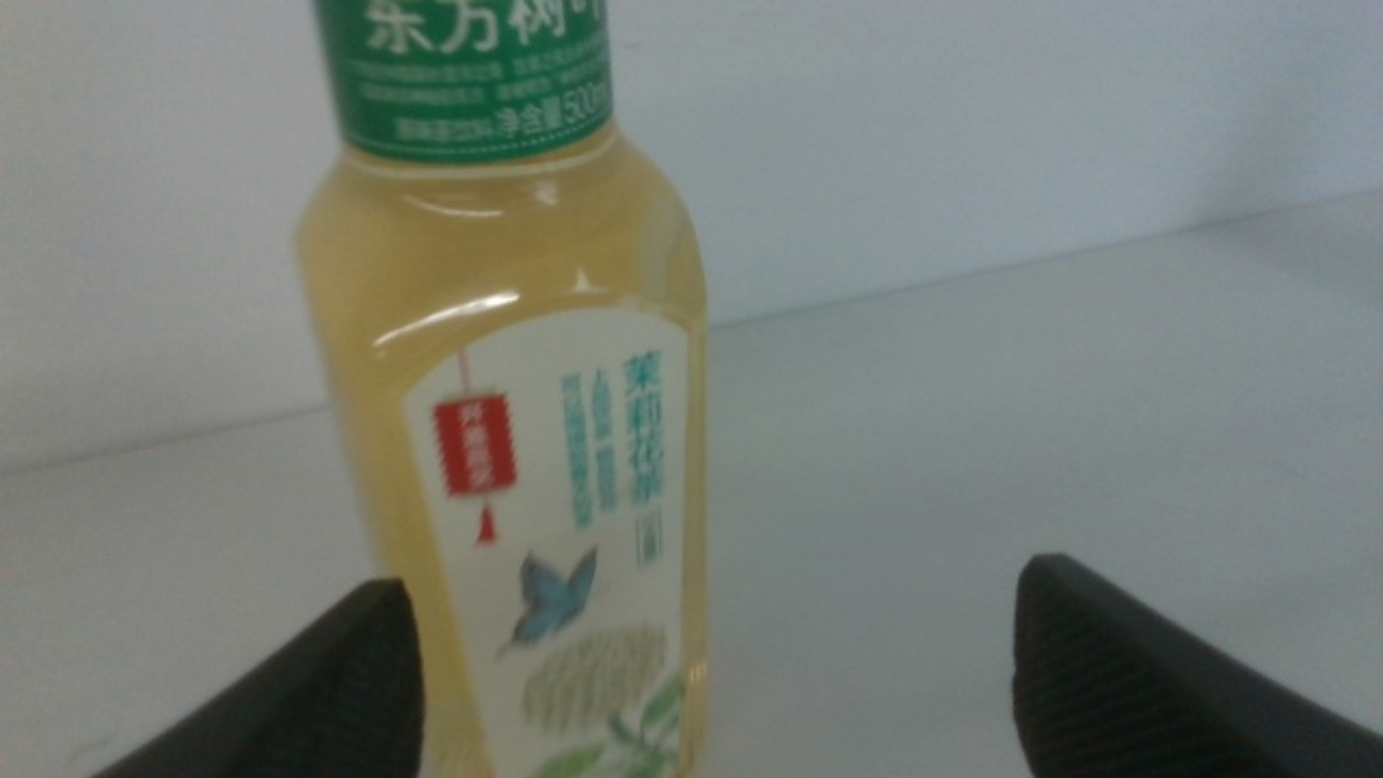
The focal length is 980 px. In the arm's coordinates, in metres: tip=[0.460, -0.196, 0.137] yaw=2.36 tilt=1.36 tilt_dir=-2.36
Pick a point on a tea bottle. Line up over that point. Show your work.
Tea bottle: pixel (519, 431)
Going straight down, the gripper lands: below the image
Error right in the image: about -0.033 m
Error up in the image: about 0.057 m
Image right, in the arm's axes = (cos(yaw), sin(yaw)) = (cos(2.36), sin(2.36)) = (-0.710, 0.704)
Image up, in the arm's axes = (-sin(yaw), cos(yaw)) = (-0.704, -0.710)
Move = error right * image right + error up * image up = -0.033 * (-0.710, 0.704) + 0.057 * (-0.704, -0.710) = (-0.017, -0.064) m
New position = tip + move = (0.460, -0.196) + (-0.017, -0.064) = (0.443, -0.260) m
Distance to move = sqrt((-0.017)^2 + (-0.064)^2) = 0.066 m
Lined up to begin with (within 0.02 m)? 0.066 >= 0.02, so no
